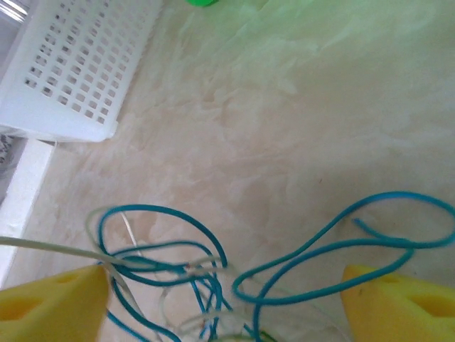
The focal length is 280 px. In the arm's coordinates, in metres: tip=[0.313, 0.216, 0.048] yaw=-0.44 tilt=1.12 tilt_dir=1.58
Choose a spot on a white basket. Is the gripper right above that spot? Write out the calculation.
White basket: at (75, 55)
Where the gripper would land: (289, 288)
Gap right in the picture ~ -0.154 m
Gap up in the picture ~ 0.205 m
Picture right, in the arm's axes = (cos(yaw), sin(yaw)) = (cos(-0.44), sin(-0.44)) = (0.905, -0.426)
Picture up, in the arm's axes = (-sin(yaw), cos(yaw)) = (0.426, 0.905)
Move = gap right * picture right + gap up * picture up = -0.154 * (0.905, -0.426) + 0.205 * (0.426, 0.905) = (-0.052, 0.251) m
Goal = tip + move = (0.313, 0.216) + (-0.052, 0.251) = (0.261, 0.467) m
Length of the move = sqrt((-0.052)**2 + 0.251**2) = 0.256 m
Lined up (within 0.02 m)? 0.256 >= 0.02, so no
